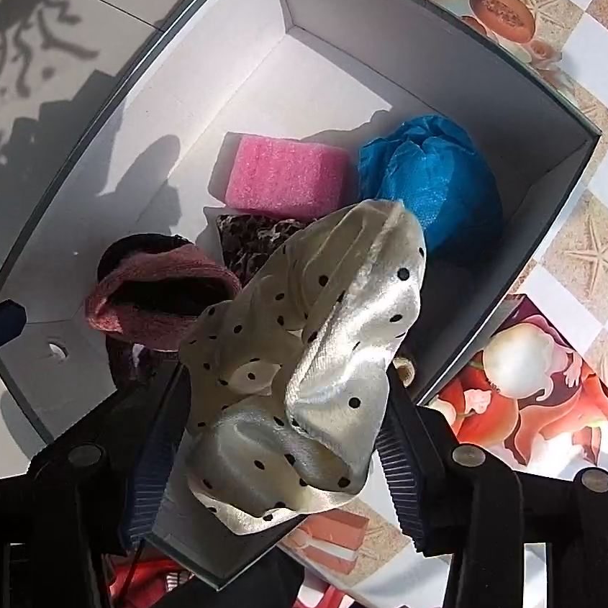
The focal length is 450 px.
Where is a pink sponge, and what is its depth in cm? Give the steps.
Pixel: (284, 175)
Edge pixels: (231, 171), (342, 185)
Size in the image = √((342 − 231)² + (185 − 171)²) = 112 px
True size ≈ 6.9 cm
Depth = focal length × true size ÷ size in the image = 450 × 6.9 ÷ 112 = 27.7 cm
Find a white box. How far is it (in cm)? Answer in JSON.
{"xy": [488, 52], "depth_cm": 17.4}
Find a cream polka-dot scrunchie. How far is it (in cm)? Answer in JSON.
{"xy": [315, 377], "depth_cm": 9.1}
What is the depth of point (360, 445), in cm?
9.0
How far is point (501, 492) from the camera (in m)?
0.061
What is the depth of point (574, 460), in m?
0.174
